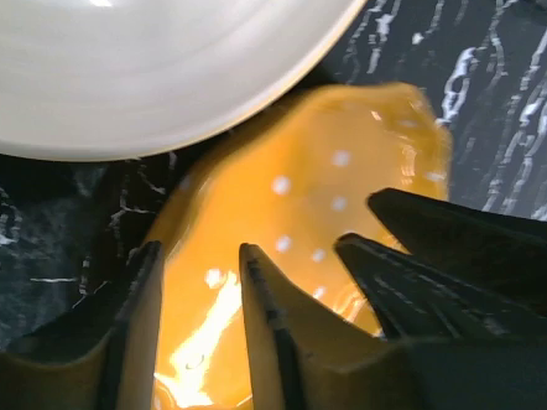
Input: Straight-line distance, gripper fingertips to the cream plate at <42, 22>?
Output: 7.8 centimetres
